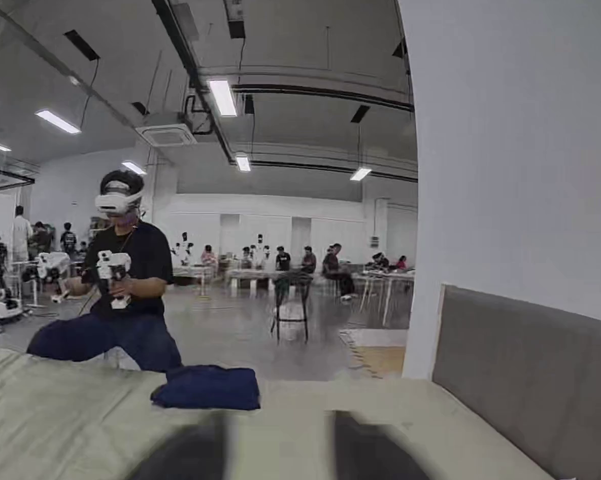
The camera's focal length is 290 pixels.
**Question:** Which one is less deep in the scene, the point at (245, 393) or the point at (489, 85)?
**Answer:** The point at (245, 393)

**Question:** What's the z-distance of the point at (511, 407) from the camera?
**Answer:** Roughly 56.3 centimetres

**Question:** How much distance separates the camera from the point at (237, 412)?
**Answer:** Roughly 67.7 centimetres

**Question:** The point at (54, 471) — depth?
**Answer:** Roughly 29.0 centimetres

